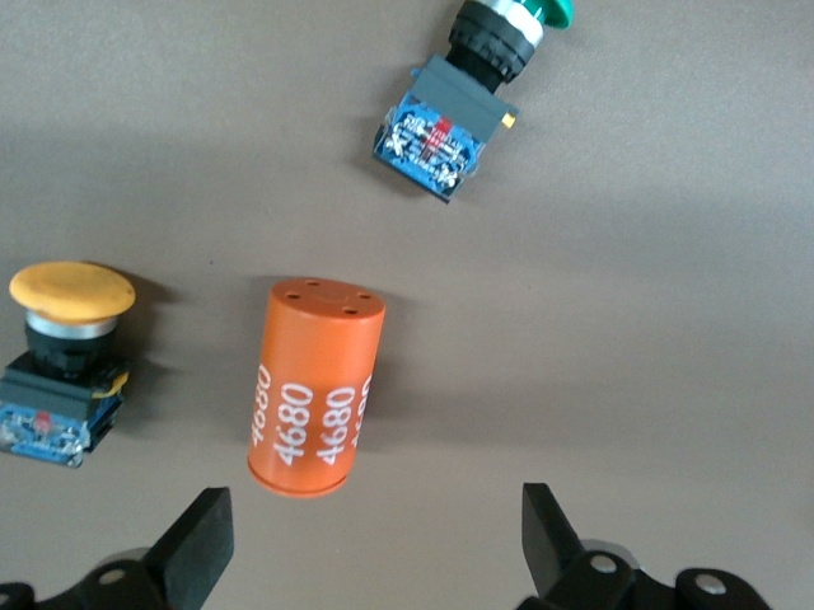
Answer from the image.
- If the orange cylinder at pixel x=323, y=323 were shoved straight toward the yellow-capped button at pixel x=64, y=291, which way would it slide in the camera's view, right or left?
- left
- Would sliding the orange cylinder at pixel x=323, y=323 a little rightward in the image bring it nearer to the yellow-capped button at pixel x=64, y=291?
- no
